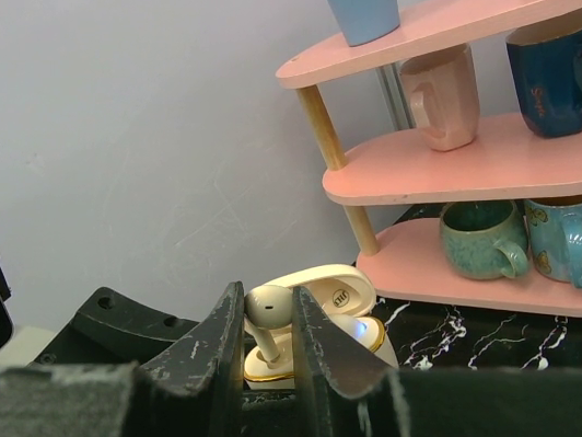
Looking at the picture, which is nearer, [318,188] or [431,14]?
[431,14]

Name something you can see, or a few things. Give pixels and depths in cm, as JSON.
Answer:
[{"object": "shelf", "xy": [467, 159], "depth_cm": 52.0}]

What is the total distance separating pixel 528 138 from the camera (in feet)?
1.655

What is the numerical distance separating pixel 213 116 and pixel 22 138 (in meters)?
0.246

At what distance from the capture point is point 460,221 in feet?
1.952

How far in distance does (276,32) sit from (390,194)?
0.317 m

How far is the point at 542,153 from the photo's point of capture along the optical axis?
1.532ft

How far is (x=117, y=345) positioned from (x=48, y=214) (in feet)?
1.313

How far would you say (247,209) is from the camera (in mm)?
675

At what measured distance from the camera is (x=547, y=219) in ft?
1.568

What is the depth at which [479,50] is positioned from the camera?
25.91 inches

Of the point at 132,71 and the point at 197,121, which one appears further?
the point at 197,121

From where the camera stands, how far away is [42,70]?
48.4 cm

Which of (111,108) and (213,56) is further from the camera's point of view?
(213,56)

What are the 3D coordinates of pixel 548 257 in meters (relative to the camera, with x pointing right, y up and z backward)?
(0.302, -0.047, -0.509)

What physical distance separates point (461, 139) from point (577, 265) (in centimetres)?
19.2

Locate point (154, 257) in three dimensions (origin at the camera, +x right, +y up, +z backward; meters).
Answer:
(-0.192, -0.056, -0.596)

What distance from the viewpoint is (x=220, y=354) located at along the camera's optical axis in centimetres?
8.5
